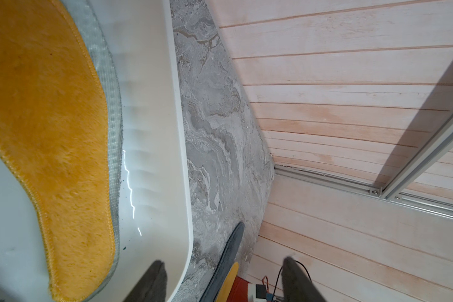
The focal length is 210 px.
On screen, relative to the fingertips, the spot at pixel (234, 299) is lower.
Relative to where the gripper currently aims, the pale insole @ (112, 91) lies 9.9 centimetres to the left and 4.5 centimetres up.
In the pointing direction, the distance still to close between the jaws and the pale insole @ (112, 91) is 12.5 centimetres.
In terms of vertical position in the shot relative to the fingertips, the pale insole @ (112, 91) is further up.
